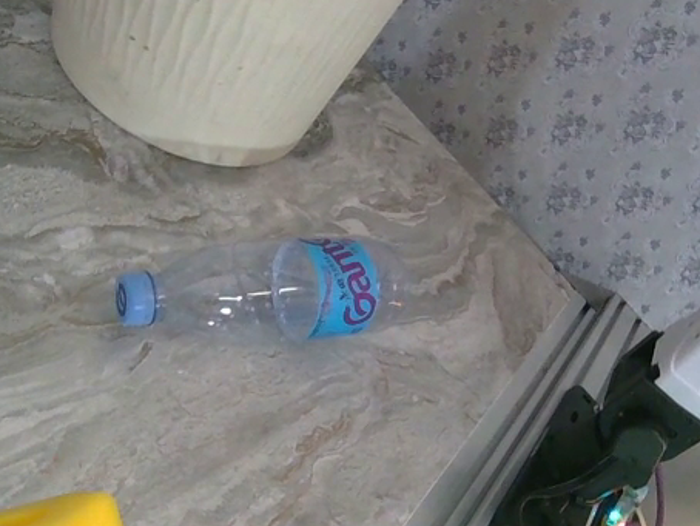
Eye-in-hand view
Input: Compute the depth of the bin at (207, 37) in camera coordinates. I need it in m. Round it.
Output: 0.41m
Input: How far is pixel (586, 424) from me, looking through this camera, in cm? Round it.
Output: 47cm
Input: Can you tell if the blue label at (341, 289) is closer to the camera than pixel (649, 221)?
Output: Yes
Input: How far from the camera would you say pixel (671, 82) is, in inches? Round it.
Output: 25in
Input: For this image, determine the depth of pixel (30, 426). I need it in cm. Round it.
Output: 33cm
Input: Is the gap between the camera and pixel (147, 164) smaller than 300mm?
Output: No
